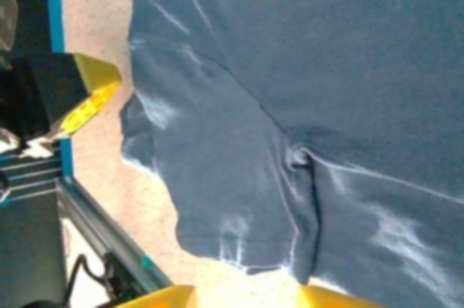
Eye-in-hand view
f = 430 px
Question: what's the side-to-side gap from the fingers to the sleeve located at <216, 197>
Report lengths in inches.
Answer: 0.8 inches to the left

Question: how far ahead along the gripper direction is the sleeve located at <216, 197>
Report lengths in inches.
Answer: 8.5 inches

